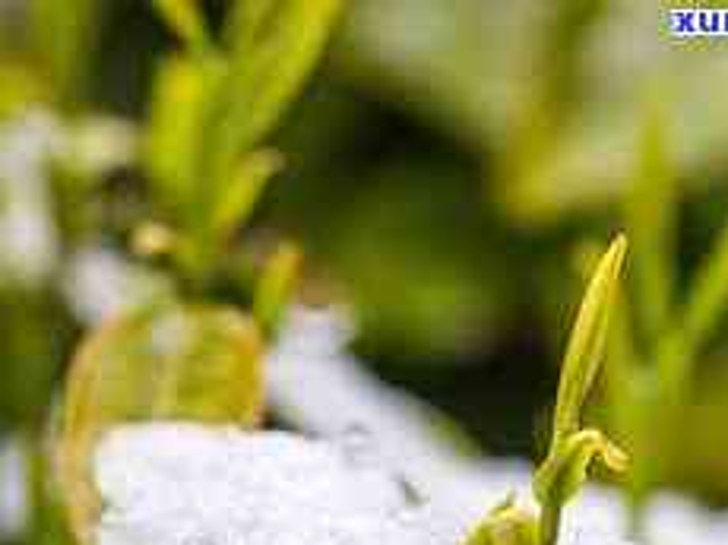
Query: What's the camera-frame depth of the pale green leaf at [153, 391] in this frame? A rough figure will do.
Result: approx. 54 cm
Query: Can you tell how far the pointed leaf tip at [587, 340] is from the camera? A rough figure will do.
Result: approx. 45 cm
